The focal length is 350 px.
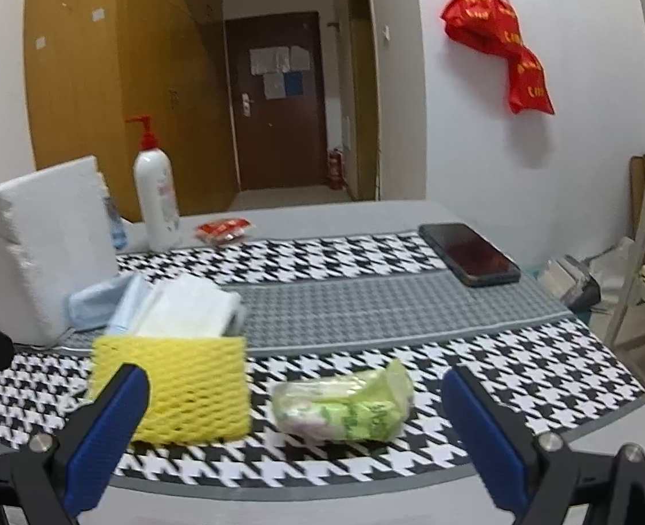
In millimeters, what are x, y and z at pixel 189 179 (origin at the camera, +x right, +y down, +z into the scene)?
(-891, -562, 2198)

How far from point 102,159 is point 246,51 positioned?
270.6 cm

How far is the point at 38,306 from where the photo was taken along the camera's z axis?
0.801 feet

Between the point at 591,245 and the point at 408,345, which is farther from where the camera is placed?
the point at 591,245

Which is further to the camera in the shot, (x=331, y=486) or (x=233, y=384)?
(x=233, y=384)

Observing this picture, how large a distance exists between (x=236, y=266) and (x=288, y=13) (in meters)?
3.866

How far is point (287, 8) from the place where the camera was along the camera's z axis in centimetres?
311.4

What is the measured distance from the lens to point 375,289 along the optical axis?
0.353 meters

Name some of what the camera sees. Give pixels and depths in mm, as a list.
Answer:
- mat [351, 300]: 336 mm
- foam box [25, 249]: 228 mm

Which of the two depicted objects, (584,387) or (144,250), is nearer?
(584,387)

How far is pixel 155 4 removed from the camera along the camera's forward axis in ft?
4.629

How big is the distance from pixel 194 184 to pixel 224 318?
2300 mm

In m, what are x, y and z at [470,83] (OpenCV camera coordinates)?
(0.609, -0.715, 1.197)

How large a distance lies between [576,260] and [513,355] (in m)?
1.631

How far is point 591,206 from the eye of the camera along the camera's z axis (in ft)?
4.747

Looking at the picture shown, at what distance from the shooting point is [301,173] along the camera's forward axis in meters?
3.929

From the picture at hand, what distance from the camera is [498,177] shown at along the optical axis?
136.9 centimetres

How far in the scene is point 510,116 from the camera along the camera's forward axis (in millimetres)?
1253
